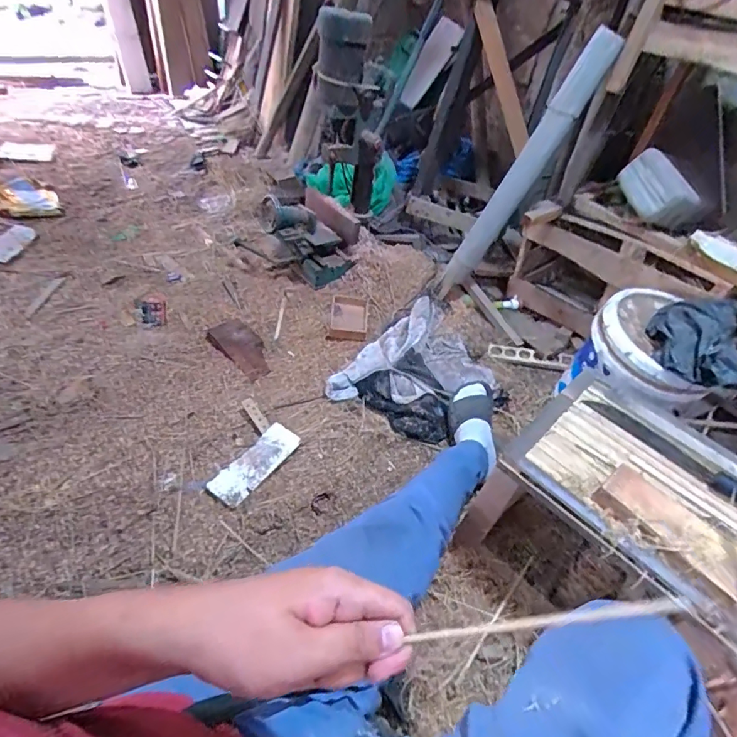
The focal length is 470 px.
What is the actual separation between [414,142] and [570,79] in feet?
3.10

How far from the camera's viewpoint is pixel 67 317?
131.1 cm

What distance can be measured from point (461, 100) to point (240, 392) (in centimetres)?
139.4

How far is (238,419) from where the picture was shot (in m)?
1.17

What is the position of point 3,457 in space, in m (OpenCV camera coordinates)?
(-0.767, 0.188, 0.987)

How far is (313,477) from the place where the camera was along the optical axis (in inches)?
42.71

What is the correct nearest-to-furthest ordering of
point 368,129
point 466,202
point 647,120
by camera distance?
1. point 368,129
2. point 647,120
3. point 466,202

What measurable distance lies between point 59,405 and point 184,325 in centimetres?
39.4

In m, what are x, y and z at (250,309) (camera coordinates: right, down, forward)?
(-0.378, -0.189, 1.500)

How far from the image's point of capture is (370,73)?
50.92 inches

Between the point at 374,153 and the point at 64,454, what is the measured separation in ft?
3.78

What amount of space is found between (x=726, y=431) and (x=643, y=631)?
1234 millimetres

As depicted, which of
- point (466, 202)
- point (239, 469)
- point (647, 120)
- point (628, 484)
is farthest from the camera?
point (466, 202)

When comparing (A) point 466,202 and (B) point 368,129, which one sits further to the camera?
(A) point 466,202

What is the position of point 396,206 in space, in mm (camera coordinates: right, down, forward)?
(115, -669, 1936)

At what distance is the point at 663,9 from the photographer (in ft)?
3.58

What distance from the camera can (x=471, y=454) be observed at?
3.396 ft

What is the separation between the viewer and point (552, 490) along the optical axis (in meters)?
0.75

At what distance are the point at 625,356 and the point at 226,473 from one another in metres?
0.94

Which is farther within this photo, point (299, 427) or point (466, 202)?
point (466, 202)

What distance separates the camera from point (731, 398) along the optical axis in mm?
1393

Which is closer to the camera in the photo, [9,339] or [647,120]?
[9,339]

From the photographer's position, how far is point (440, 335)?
1.45 meters
